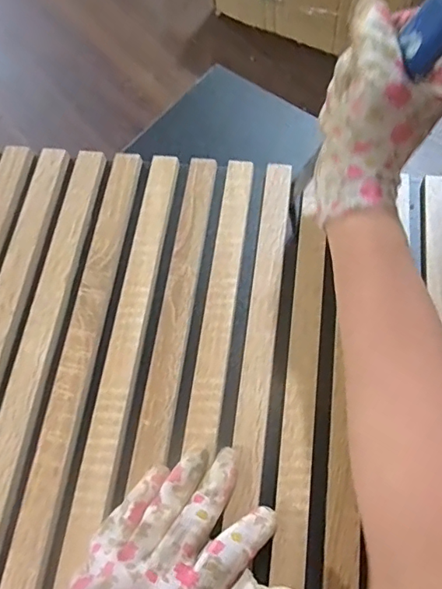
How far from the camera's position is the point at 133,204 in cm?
39.6

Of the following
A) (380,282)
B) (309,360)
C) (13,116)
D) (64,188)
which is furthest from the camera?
(13,116)

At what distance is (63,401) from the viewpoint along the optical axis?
1.096 feet

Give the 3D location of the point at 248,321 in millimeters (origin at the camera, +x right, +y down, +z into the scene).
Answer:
(20, 20, 344)

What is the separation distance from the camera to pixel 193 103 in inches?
18.14

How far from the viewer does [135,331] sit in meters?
0.352

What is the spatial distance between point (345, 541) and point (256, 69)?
1.695ft

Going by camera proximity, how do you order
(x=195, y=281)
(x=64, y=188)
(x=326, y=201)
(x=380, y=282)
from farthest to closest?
(x=64, y=188)
(x=195, y=281)
(x=326, y=201)
(x=380, y=282)

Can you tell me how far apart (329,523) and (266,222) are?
0.216 metres

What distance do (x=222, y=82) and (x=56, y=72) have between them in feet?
0.820

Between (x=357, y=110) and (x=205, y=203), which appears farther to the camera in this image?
(x=205, y=203)

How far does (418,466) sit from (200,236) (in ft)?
0.758

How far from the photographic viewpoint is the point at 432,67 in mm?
266

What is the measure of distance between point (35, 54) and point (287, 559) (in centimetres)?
62.2

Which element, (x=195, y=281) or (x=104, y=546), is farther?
(x=195, y=281)

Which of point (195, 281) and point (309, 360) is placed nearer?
point (309, 360)

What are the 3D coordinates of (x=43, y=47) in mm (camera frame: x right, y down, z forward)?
(-210, -297, 636)

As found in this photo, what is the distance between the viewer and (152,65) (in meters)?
0.610

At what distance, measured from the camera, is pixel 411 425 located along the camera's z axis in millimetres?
225

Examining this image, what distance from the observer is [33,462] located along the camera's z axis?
320mm

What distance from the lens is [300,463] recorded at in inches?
11.80

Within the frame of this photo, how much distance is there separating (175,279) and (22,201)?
145 millimetres

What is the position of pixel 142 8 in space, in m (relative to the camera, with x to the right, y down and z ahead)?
(-0.096, -0.357, 0.649)
